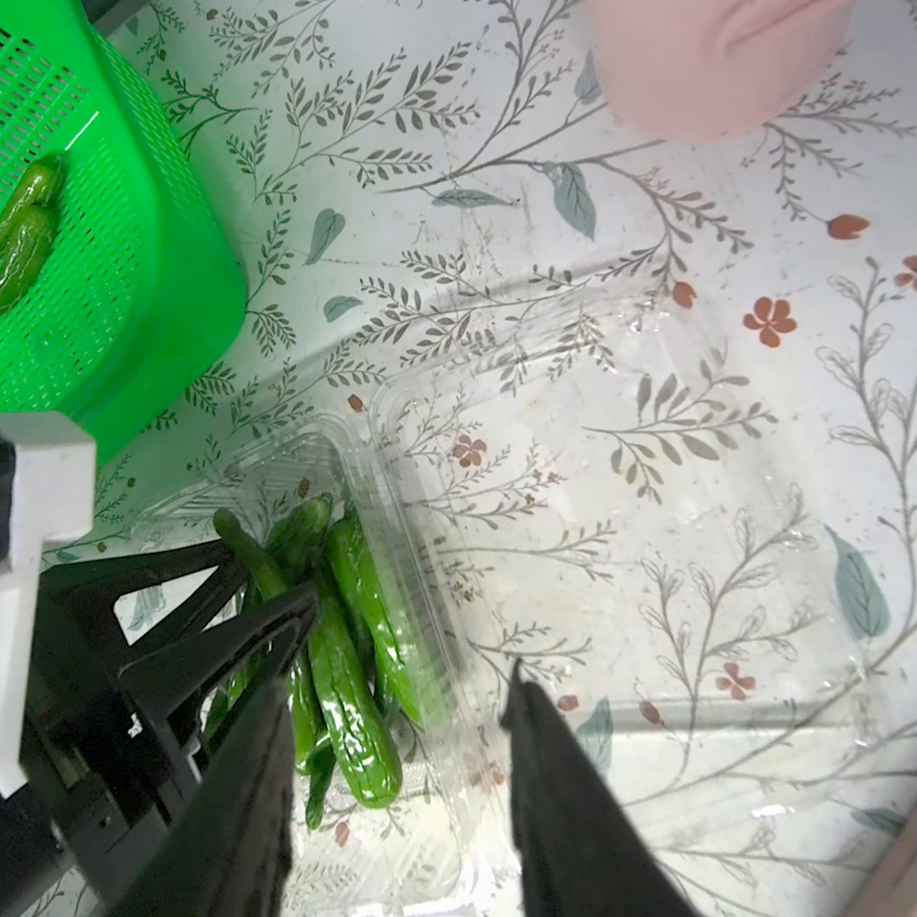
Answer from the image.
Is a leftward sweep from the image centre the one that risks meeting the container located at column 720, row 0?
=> No.
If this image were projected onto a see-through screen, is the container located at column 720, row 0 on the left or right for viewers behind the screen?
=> Left.
